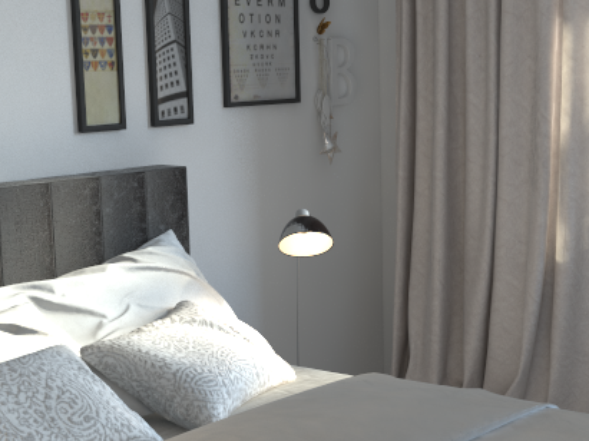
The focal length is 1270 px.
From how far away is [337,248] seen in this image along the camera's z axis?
4687mm

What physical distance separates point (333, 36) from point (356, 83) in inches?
7.8

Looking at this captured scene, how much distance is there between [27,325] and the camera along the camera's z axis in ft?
10.2

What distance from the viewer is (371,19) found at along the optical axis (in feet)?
15.6

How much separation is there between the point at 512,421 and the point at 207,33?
1.78 m

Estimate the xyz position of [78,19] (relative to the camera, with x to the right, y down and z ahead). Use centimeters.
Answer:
(-60, -56, 369)

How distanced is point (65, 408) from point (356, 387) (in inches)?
28.4

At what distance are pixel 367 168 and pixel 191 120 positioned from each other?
0.96 metres

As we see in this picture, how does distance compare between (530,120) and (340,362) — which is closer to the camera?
(530,120)

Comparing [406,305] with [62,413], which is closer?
[62,413]

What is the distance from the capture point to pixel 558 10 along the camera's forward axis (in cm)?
406

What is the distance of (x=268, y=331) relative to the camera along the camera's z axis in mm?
4428

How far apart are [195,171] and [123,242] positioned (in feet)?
1.68

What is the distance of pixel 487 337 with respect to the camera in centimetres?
436

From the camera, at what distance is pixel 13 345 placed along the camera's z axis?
305 cm

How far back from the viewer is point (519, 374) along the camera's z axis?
13.6ft

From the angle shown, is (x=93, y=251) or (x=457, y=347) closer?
(x=93, y=251)

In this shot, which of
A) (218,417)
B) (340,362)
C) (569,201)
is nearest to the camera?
(218,417)

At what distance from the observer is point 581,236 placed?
4.08 metres

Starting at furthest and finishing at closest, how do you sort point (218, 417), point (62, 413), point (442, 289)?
point (442, 289)
point (218, 417)
point (62, 413)

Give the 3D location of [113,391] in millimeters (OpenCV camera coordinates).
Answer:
(-411, 395, 2989)

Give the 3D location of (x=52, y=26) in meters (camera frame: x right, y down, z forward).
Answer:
(-0.66, -0.53, 3.65)

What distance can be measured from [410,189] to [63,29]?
137cm
